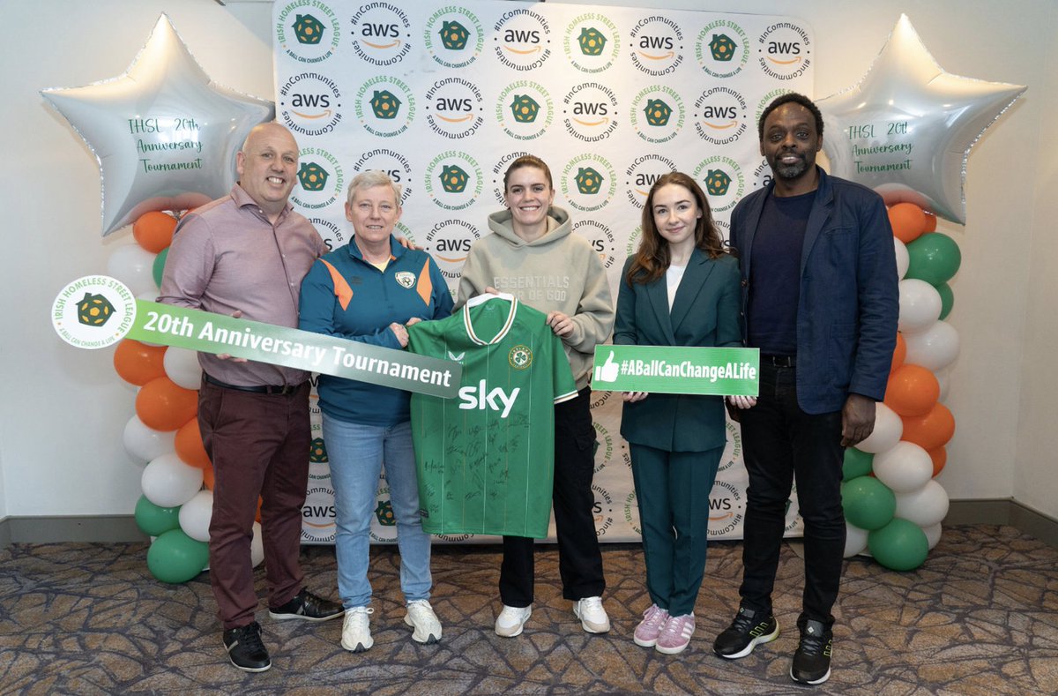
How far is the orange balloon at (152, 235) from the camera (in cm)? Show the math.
Edges: (132, 224), (177, 224)
Real size ≈ 19.3 cm
Size in pixels = 177 − 132 = 45 px
Focal length ≈ 740 px
Depth = focal length × real size / size in pixels = 740 × 19.3 / 45 = 317.4 cm
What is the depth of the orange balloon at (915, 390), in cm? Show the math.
Edges: (886, 390), (939, 390)
Real size ≈ 24.8 cm
Size in pixels = 939 − 886 = 53 px
Depth = focal length × real size / size in pixels = 740 × 24.8 / 53 = 346.3 cm
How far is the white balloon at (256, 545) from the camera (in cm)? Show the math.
Edges: (255, 522), (257, 567)
Real size ≈ 20.7 cm
Size in pixels = √((257 − 255)² + (567 − 522)²) = 45 px
Depth = focal length × real size / size in pixels = 740 × 20.7 / 45 = 340.4 cm
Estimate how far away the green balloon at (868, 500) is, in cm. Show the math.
Edges: (869, 476), (869, 531)
Real size ≈ 25.4 cm
Size in pixels = 531 − 476 = 55 px
Depth = focal length × real size / size in pixels = 740 × 25.4 / 55 = 341.7 cm
